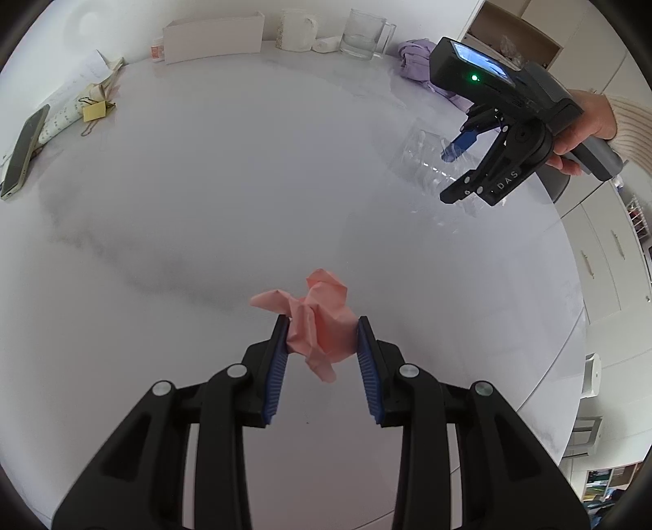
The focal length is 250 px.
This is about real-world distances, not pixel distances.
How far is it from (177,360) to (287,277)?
0.099 metres

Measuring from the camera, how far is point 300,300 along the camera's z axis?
11.2 cm

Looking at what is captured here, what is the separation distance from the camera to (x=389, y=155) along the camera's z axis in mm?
268

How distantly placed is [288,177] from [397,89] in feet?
1.146

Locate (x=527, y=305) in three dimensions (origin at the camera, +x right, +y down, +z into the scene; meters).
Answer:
(0.255, 0.049, 0.231)

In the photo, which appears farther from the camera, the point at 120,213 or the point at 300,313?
the point at 120,213

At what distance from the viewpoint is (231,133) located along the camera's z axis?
0.756 ft

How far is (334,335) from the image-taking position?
108 mm

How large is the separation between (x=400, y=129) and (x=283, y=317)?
1.040ft

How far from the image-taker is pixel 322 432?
140 millimetres

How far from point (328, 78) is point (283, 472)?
0.494 m

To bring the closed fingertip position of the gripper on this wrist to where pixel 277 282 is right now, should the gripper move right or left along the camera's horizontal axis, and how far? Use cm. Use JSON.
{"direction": "left", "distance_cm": 3.1}

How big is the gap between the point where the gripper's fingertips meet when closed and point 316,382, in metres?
0.049

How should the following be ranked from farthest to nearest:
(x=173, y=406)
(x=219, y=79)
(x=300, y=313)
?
(x=219, y=79), (x=300, y=313), (x=173, y=406)

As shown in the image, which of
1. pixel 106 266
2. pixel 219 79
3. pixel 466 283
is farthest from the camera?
pixel 219 79

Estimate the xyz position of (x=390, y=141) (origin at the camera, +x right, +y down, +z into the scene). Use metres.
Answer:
(0.088, -0.157, 0.282)

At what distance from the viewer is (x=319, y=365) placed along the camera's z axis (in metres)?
0.108

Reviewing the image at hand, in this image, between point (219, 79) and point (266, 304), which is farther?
point (219, 79)

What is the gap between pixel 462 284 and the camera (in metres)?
0.216

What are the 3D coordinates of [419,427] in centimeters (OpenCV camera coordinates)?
(2.5, 4.2, 5.1)

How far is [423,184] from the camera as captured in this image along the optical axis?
26.0 cm

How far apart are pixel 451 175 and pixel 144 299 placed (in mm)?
361

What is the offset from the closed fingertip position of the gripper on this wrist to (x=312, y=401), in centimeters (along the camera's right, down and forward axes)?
(-0.6, 5.4, 1.8)

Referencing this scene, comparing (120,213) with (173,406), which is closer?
(173,406)

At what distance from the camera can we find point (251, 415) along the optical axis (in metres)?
0.061

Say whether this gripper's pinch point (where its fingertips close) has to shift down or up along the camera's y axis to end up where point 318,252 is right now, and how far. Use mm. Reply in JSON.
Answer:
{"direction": "up", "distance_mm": 45}

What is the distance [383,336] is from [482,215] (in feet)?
0.718
